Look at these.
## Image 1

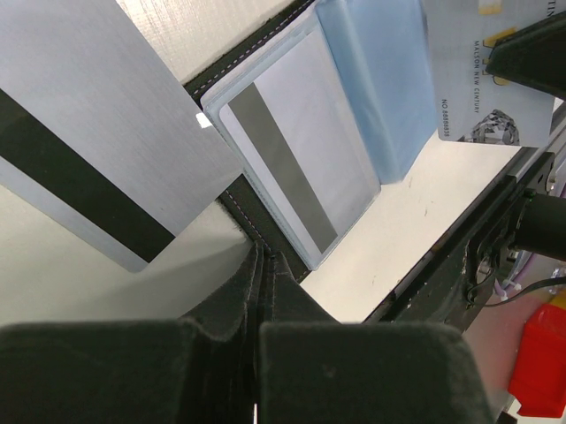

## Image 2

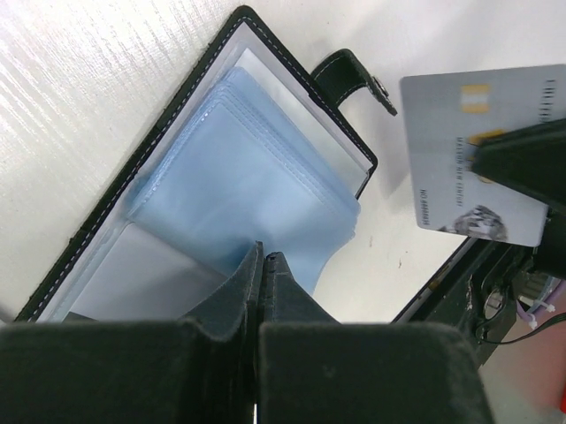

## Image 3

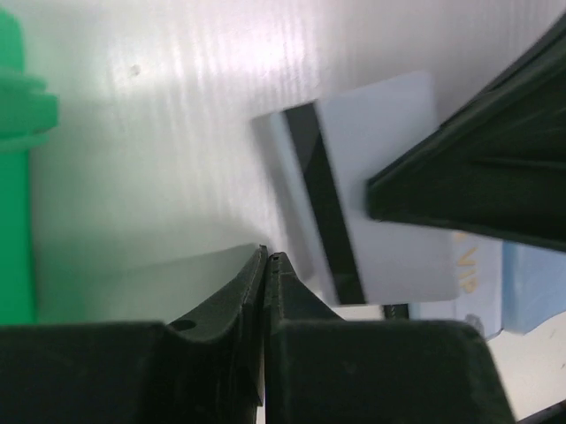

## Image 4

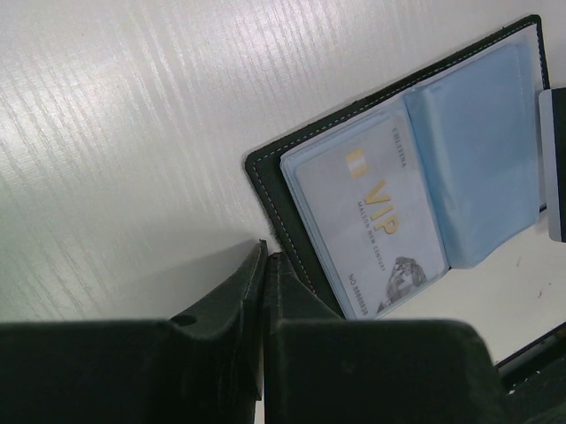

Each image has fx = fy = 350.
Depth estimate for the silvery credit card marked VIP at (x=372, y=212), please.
15.3cm.
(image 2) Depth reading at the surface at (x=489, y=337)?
32.7cm.
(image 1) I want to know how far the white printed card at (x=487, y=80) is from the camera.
16.7cm.
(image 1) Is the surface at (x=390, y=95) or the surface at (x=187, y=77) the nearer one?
The surface at (x=187, y=77).
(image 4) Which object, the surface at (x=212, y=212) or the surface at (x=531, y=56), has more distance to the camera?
The surface at (x=531, y=56).
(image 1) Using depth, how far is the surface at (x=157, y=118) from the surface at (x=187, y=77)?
1.7cm.
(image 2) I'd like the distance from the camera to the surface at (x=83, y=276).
11.8cm.
